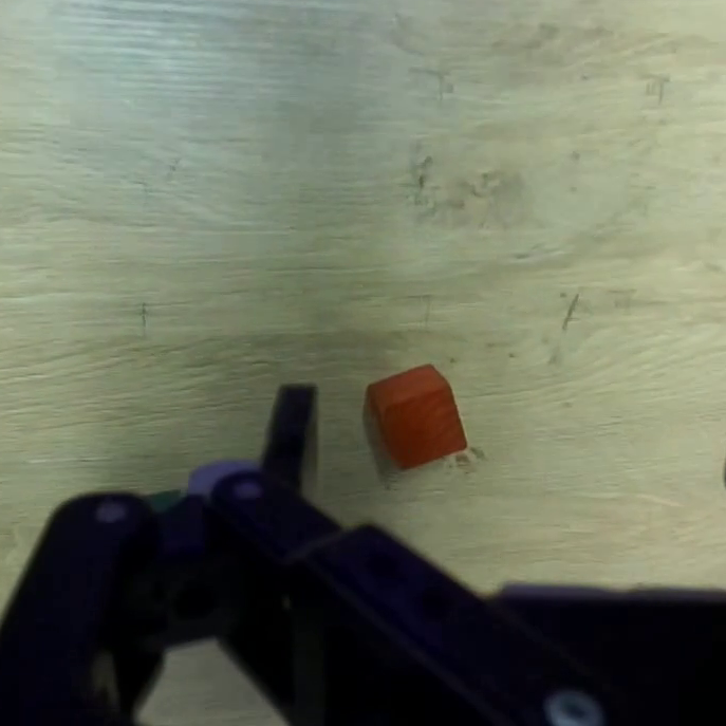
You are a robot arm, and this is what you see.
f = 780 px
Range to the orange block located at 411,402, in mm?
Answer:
Close to 425 millimetres.
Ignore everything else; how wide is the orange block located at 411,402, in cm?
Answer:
Something like 4.6 centimetres.
